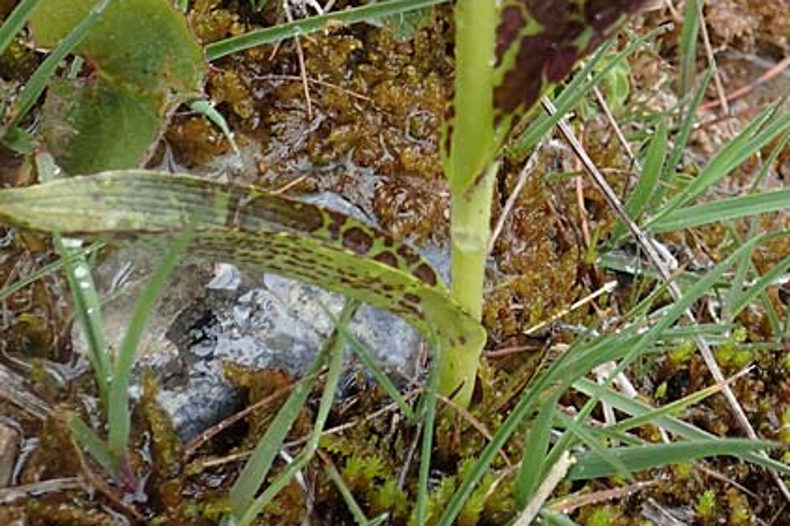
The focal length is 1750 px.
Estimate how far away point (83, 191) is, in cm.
23.3
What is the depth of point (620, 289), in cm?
33.3
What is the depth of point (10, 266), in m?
0.282
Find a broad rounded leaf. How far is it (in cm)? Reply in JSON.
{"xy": [118, 75], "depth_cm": 28.8}
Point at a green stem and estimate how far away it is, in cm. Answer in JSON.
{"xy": [470, 152], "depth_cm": 23.6}
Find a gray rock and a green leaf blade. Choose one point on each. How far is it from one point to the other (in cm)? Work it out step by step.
Gray rock: at (240, 328), depth ~ 28.7 cm
Green leaf blade: at (248, 238), depth ~ 23.5 cm
Gap in the image plane ~ 2.0 cm
Depth gap = 28.7 - 23.5 = 5.2 cm
Distance = sqrt(gap in the image plane**2 + depth gap**2) = sqrt(2.0**2 + 5.2**2) = 5.6 cm
